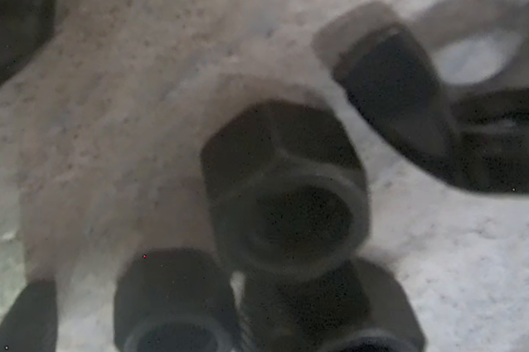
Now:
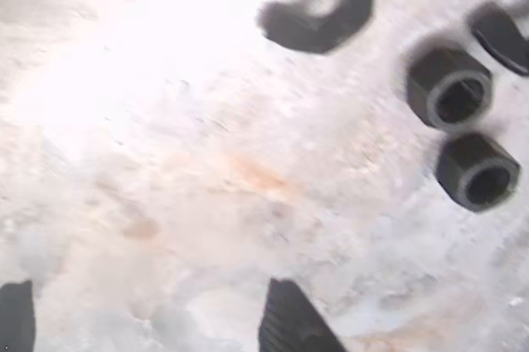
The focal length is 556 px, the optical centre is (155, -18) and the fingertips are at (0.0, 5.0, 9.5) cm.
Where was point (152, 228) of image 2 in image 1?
out of view
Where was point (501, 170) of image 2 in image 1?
[382, 348]
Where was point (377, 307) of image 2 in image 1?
out of view
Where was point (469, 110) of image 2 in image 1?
[326, 241]
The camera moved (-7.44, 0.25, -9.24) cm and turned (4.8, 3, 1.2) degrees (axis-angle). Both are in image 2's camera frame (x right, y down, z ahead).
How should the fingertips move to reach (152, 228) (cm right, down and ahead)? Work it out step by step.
Same point in image 1: out of view, so can't triangulate
Estimated depth ≈ 18.5 cm
Right of the camera ≈ -0.1 cm
Down from the camera ≈ 7.6 cm
Offset = (right, down, depth) - fingertips = (-0.1, 7.6, 18.5) - (0.0, 5.0, 9.5) = (-0.1, 2.6, 9.0) cm
If I closed now, would that point be between the fingertips? no
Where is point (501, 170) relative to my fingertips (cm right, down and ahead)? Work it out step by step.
Same point in image 1: (382, 348)
Lens distortion: small
With the camera's turn undone = (382, 348) rotated by (-4.8, -3, -1.2) degrees = (370, 405)
Parallax in y = 405 - 170 = 235 px
Pixels from centre = 405 - (-18) = 423 px
Depth = (focal length * move down - pixels from centre * move ahead) / parallax = (556 * 0.25 - 423 * (-9.24)) / 235 = (139 - (-3908.52)) / 235 = 4047.52 / 235 = 17.2 cm
Right of the camera ≈ 10.7 cm
Down from the camera ≈ 5.4 cm
Offset = (right, down, depth) - fingertips = (10.7, 5.4, 17.2) - (0.0, 5.0, 9.5) = (10.7, 0.4, 7.7) cm
If I closed now, would that point be between the fingertips? no
